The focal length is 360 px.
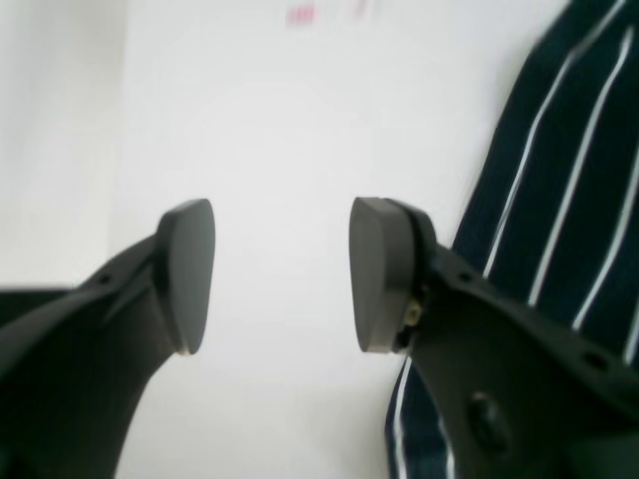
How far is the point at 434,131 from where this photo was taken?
242 mm

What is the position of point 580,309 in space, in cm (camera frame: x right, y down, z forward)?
(14.5, 3.9, 21.2)

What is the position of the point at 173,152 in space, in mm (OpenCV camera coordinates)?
(-123, -74, 296)

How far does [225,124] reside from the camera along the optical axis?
28.5cm

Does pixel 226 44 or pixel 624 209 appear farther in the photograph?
pixel 226 44

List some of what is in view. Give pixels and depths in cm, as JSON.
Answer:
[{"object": "T-shirt", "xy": [604, 173], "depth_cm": 21.5}]

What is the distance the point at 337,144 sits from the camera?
10.18 inches

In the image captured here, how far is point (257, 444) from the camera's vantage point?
0.833ft

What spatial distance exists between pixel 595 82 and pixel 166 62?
1.023 feet

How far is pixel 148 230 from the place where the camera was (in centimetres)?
29.1

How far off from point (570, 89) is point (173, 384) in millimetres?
334

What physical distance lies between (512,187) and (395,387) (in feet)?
0.47

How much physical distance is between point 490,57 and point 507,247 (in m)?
0.12

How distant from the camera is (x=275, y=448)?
25.1cm

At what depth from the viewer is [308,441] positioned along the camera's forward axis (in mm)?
245

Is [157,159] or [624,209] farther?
[157,159]

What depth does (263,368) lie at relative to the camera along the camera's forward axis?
25.8 centimetres
